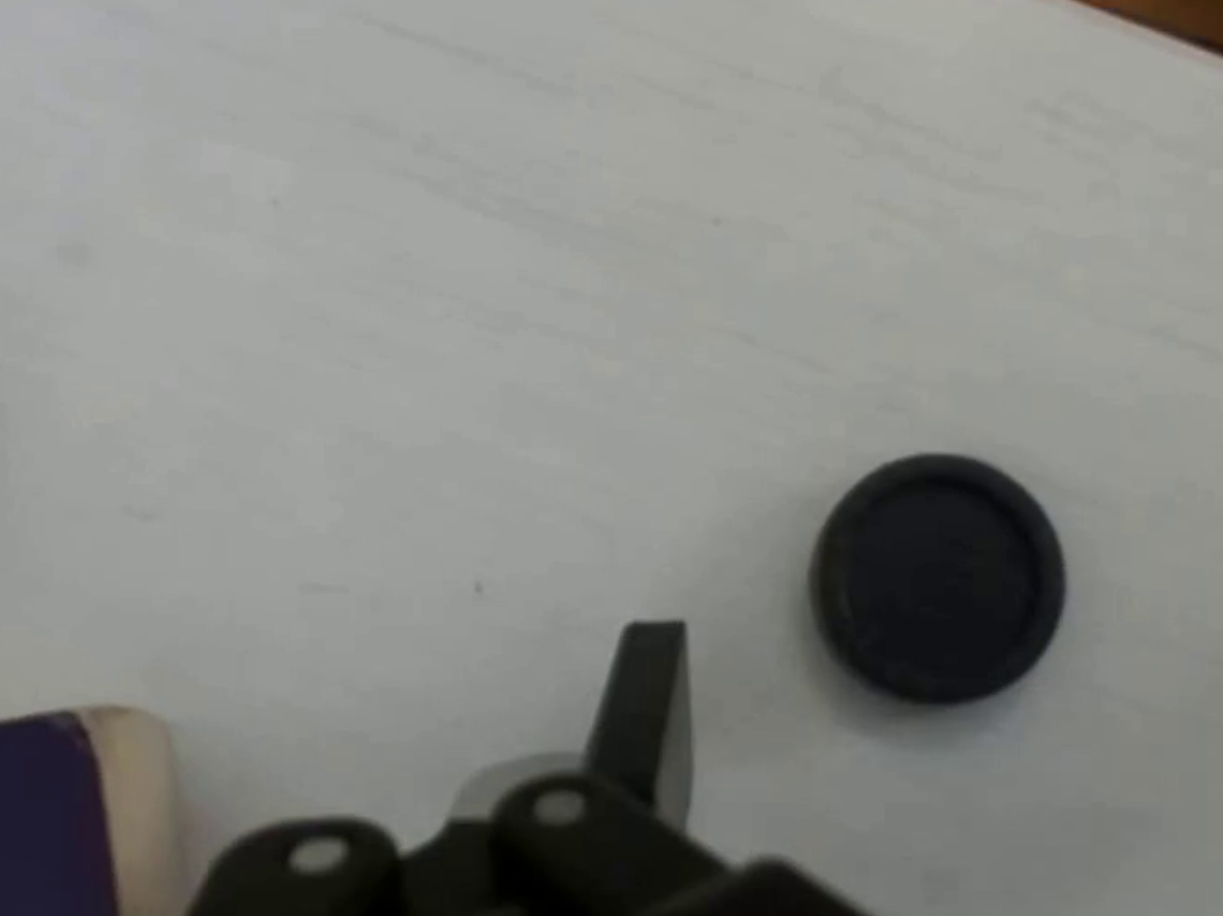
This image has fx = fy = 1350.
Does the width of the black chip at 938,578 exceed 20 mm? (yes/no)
yes
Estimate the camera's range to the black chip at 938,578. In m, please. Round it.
0.17 m, roughly.
